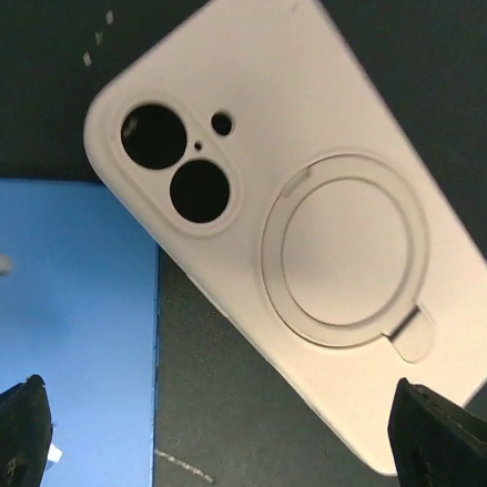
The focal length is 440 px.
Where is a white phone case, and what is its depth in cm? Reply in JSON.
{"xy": [338, 256], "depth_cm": 12.7}
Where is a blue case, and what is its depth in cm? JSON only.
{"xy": [69, 317], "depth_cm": 11.8}
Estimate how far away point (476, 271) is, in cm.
14.4
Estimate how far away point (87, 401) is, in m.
0.12
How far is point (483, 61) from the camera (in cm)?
14.5
